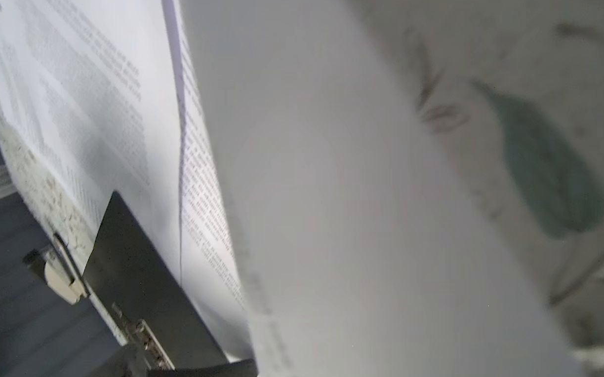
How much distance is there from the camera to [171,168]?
0.176 m

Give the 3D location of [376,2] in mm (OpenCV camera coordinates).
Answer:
(16, -38, 70)

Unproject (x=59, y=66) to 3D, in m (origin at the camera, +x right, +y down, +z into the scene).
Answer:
(-0.159, -0.075, 0.220)

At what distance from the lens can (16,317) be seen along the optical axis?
2.391 ft

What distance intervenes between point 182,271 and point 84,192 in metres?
0.165

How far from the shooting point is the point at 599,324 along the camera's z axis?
2.73 inches

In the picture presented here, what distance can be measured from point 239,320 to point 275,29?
0.562 feet

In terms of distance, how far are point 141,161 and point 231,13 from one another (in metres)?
0.130

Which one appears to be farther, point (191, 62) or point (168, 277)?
point (168, 277)

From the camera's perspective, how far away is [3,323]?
2.351ft

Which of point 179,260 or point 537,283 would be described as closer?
point 537,283

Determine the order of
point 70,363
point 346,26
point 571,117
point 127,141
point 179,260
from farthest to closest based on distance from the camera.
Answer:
point 70,363 → point 179,260 → point 127,141 → point 346,26 → point 571,117

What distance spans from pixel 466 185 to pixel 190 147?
11.9 cm

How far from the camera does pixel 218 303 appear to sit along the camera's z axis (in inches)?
8.81

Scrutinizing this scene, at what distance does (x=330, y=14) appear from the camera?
78mm

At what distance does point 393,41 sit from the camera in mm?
71

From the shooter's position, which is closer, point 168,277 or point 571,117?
point 571,117

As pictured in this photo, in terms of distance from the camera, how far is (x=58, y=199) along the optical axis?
1.519ft

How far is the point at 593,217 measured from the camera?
0.061 meters

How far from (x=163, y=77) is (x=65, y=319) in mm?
842

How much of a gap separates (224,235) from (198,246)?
3.6cm

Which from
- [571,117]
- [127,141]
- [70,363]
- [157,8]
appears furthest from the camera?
[70,363]

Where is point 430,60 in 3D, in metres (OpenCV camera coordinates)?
(0.027, -0.025, 0.068)
